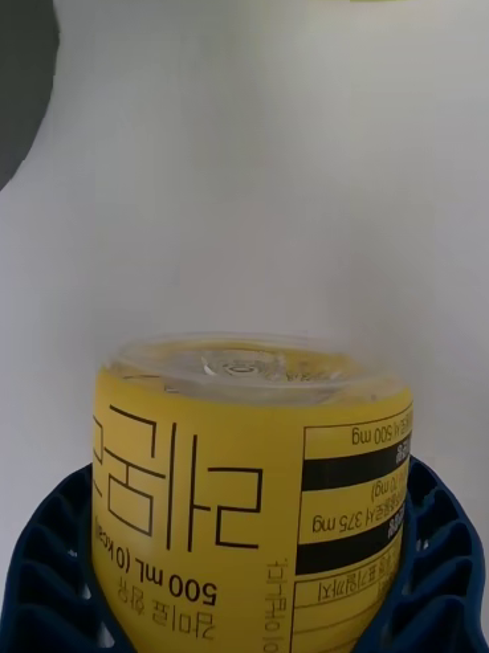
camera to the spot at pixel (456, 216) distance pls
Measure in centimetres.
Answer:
Approx. 17.5 centimetres
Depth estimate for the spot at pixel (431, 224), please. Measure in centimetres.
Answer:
Approx. 17.7 centimetres
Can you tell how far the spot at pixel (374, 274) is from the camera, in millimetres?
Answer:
Approx. 182 millimetres
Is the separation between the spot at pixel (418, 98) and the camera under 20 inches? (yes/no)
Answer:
Yes
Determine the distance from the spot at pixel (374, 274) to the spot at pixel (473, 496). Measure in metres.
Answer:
Approx. 0.082 metres
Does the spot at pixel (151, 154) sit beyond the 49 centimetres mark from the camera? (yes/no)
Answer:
No
